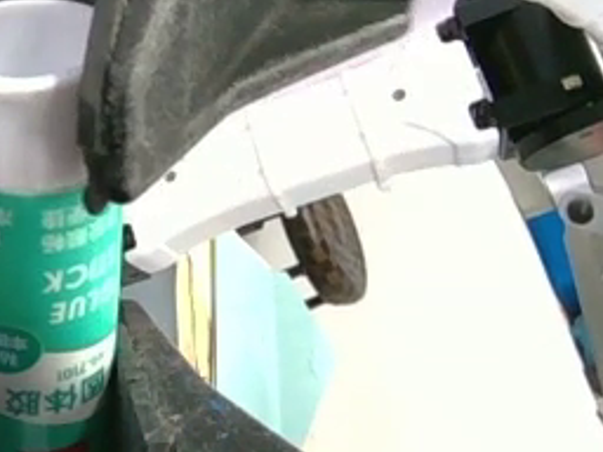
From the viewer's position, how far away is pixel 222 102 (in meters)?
0.119

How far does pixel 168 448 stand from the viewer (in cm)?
8.8

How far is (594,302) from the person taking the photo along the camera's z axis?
1.028 meters

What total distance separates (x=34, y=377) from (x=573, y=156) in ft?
1.469

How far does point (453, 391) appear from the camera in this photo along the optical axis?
9.058 feet

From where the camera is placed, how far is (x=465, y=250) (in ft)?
9.669

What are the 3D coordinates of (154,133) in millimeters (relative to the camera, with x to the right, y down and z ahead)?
(-14, -9, 96)

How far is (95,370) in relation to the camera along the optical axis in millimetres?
115

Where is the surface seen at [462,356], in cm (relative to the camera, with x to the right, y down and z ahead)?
(39.0, 33.1, 279.5)

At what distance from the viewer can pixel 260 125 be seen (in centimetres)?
53.0

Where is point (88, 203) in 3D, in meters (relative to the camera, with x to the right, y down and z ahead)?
(-0.021, -0.002, 0.100)

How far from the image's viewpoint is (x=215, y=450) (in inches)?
3.47

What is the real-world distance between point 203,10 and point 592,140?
43.0 cm

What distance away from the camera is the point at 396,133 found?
0.518 m

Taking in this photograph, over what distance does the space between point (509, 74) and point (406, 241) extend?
2.511 m

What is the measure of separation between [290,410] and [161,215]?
55.8 centimetres
